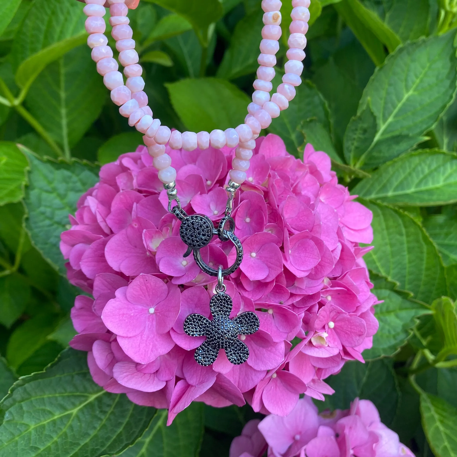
depth reading for the green leaf at x=54, y=202 - 40.6 cm
depth reading for the pink hydrangea bloom at x=266, y=283 - 30.3 cm
the pink hydrangea bloom at x=266, y=283_width - 14.7 cm
range the pink hydrangea bloom at x=266, y=283 to the green leaf at x=54, y=202 - 17.4 cm
